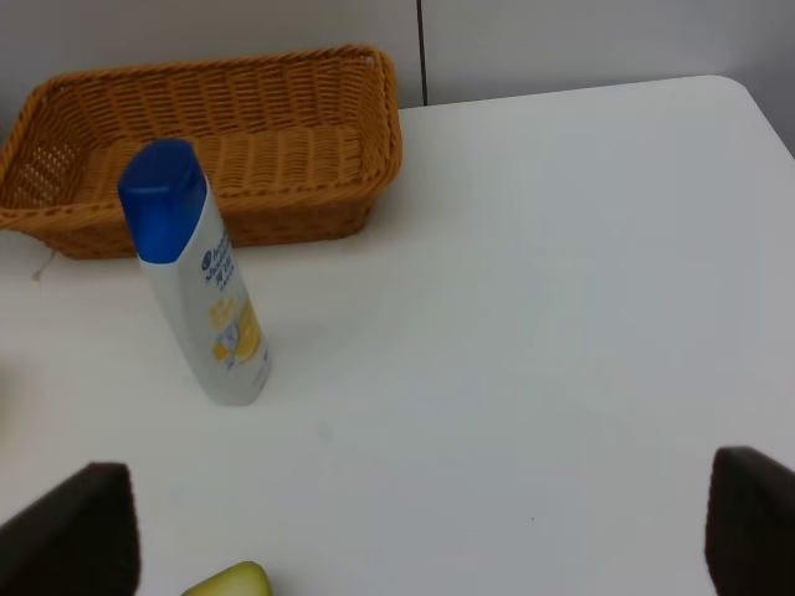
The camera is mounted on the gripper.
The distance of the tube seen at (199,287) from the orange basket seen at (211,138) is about 0.333 m.
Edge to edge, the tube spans 0.048 m.
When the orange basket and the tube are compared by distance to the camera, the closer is the tube.
